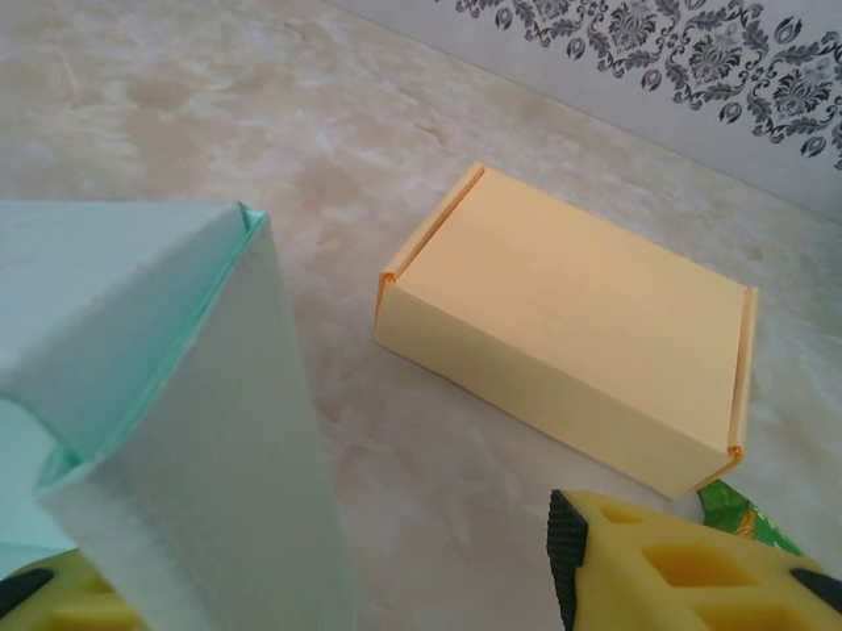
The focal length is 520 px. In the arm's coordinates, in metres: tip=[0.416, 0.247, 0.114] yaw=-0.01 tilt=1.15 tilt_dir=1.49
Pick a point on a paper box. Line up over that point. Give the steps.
Paper box: at (607, 341)
Going straight down, the gripper lands at: (372, 622)
Error right in the picture ≈ 0.085 m
Error up in the picture ≈ 0.094 m
Picture right, in the arm's axes = (cos(yaw), sin(yaw)) = (cos(-0.01), sin(-0.01)) = (1.000, -0.010)
Picture up, in the arm's axes = (-sin(yaw), cos(yaw)) = (0.010, 1.000)
Move = error right × picture right + error up × picture up = 0.085 × (1.000, -0.010) + 0.094 × (0.010, 1.000) = (0.086, 0.093) m
Target = tip + move = (0.416, 0.247) + (0.086, 0.093) = (0.502, 0.340) m
Length of the move = √(0.086² + 0.093²) = 0.127 m
Lined up before the move (within 0.02 m)? 0.127 ≥ 0.02, so no
